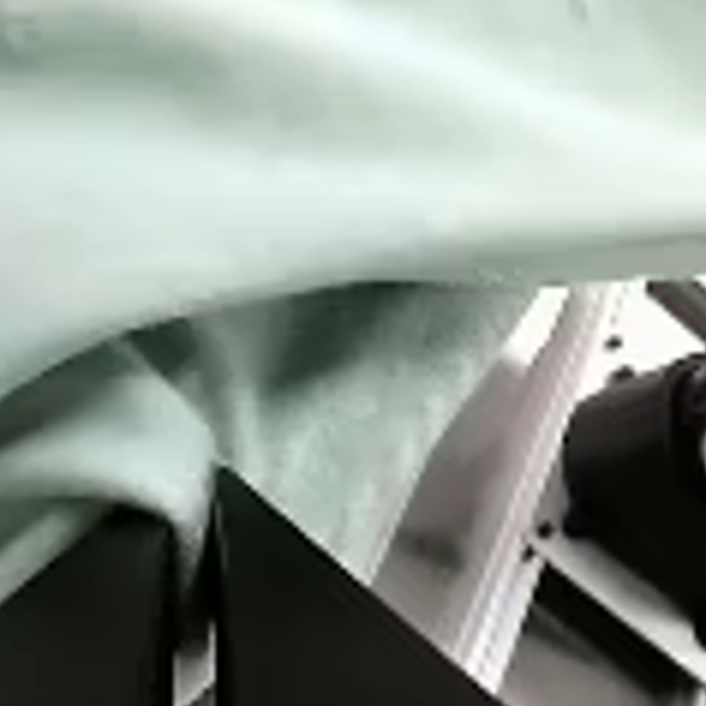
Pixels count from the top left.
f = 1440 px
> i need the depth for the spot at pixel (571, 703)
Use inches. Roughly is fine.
about 29 inches
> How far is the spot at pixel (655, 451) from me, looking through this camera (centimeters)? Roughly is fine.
about 71 centimeters
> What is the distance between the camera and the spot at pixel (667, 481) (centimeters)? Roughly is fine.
about 70 centimeters
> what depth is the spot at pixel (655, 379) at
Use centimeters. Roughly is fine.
about 73 centimeters
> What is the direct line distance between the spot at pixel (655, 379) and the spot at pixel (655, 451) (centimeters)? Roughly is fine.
about 4 centimeters
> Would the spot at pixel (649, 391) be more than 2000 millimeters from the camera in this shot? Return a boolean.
false
